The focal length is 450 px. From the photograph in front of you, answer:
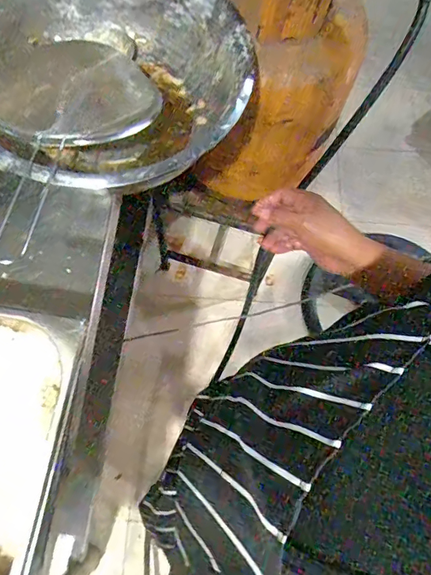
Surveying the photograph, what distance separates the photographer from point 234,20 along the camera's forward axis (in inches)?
20.82

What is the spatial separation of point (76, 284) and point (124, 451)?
0.816 metres

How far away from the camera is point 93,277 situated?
0.541 m

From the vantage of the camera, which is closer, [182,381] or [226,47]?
[226,47]

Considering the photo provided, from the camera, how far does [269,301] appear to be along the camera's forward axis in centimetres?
137.8

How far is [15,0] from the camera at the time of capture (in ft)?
1.698

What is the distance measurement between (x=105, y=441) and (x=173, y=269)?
0.497 meters

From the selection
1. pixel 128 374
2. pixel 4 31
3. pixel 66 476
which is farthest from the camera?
pixel 128 374

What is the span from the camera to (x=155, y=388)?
4.185 ft

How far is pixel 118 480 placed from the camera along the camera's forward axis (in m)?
1.192

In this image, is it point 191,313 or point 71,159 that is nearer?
point 71,159

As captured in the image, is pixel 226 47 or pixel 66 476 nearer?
pixel 226 47

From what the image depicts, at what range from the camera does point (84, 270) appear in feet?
1.769

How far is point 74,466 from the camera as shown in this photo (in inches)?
44.11

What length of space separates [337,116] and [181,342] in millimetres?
778

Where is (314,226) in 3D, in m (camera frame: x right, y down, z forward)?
(0.109, -0.068, 0.490)

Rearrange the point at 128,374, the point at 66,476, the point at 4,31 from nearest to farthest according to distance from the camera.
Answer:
1. the point at 4,31
2. the point at 66,476
3. the point at 128,374

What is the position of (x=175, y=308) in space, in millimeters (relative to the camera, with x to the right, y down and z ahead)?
(-118, 61, 1318)

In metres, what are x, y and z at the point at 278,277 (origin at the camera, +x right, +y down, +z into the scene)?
(0.188, -0.031, 1.352)

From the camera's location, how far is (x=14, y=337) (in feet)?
1.402

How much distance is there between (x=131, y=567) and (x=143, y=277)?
2.405 feet

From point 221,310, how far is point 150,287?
0.221 m

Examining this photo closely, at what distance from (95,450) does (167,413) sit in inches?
8.54
